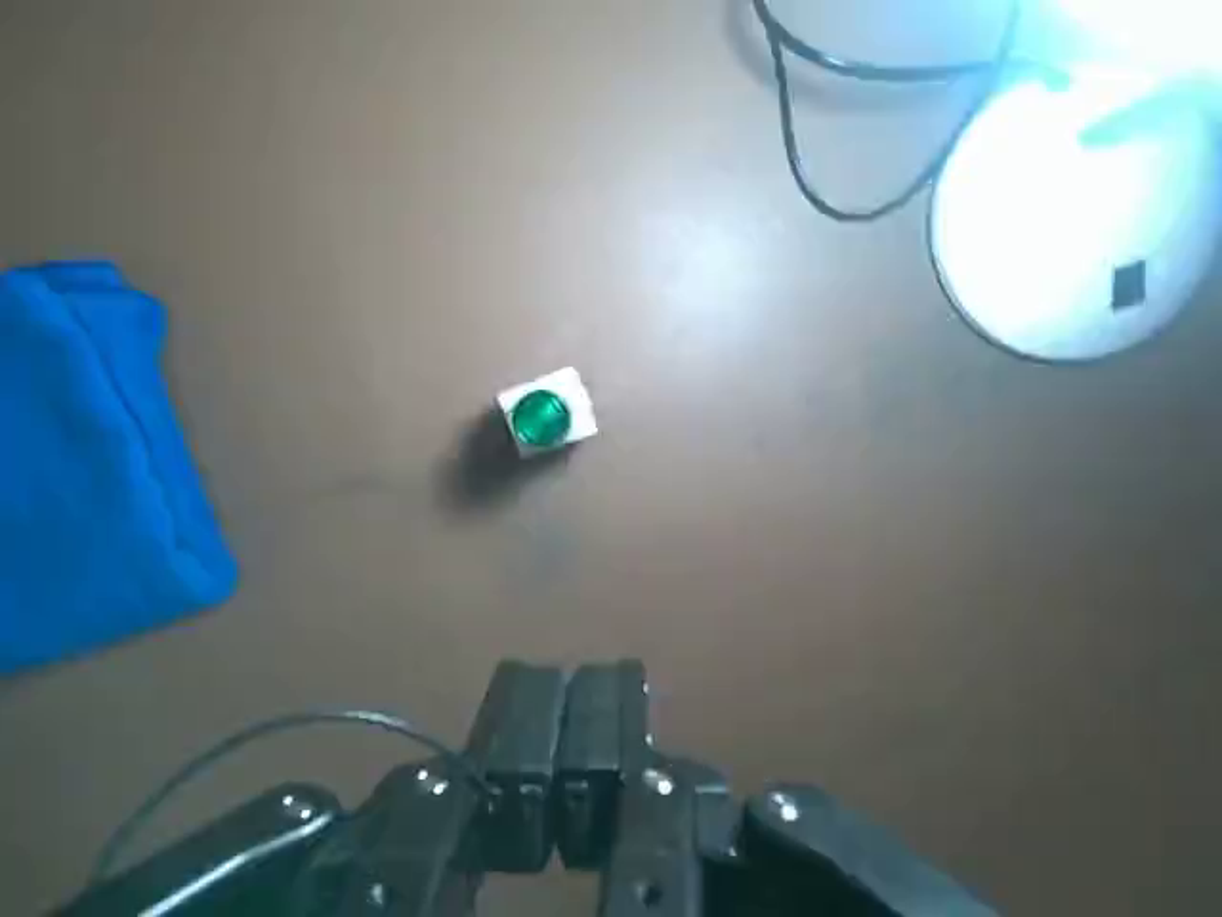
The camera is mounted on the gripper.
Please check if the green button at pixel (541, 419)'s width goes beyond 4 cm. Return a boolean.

false

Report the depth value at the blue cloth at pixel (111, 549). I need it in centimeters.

Somewhere near 34.7 cm.

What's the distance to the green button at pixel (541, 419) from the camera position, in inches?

The camera is 11.5 in from the green button at pixel (541, 419).

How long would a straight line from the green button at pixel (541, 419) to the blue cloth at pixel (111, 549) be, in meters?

I'd say 0.225 m.

